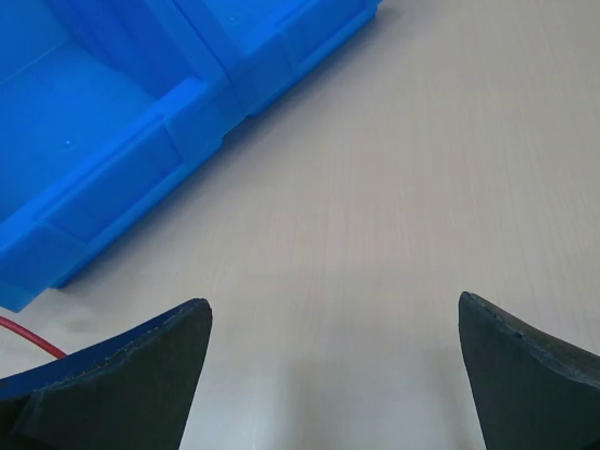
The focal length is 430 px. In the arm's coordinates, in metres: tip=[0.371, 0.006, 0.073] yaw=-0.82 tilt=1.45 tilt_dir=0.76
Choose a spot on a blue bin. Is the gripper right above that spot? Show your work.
Blue bin: at (126, 82)
Where the gripper would land: (353, 358)
Offset right in the image: about -0.160 m
Offset up in the image: about 0.208 m
Image right, in the arm's axes = (cos(yaw), sin(yaw)) = (cos(-0.82), sin(-0.82)) = (0.682, -0.731)
Image up, in the arm's axes = (-sin(yaw), cos(yaw)) = (0.731, 0.682)
Move = offset right * image right + offset up * image up = -0.160 * (0.682, -0.731) + 0.208 * (0.731, 0.682) = (0.043, 0.259) m
New position = tip + move = (0.371, 0.006) + (0.043, 0.259) = (0.414, 0.265) m
Distance to move = sqrt(0.043^2 + 0.259^2) = 0.263 m
Lined up (within 0.02 m)? 0.263 >= 0.02, so no
